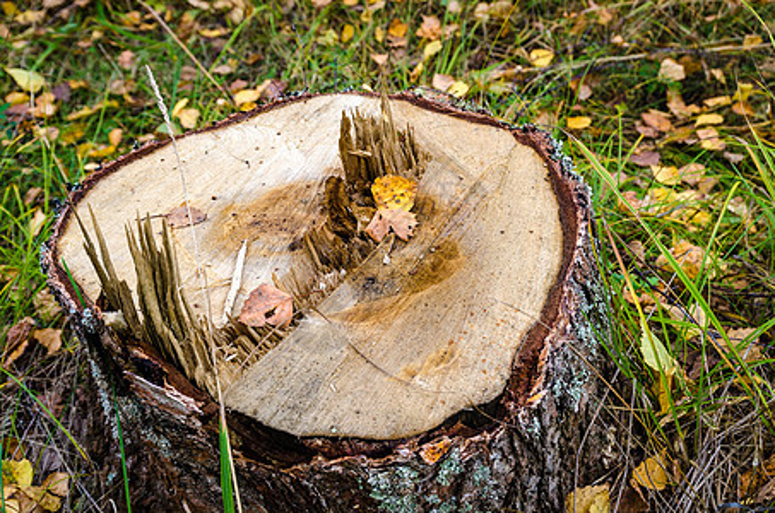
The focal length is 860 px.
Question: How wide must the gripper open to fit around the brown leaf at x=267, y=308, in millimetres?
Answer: Around 44 mm

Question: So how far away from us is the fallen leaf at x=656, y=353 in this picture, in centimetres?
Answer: Around 72.8 cm

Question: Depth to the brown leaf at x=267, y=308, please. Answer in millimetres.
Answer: Around 725 mm

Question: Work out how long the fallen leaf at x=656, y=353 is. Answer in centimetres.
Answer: Around 5.2 cm

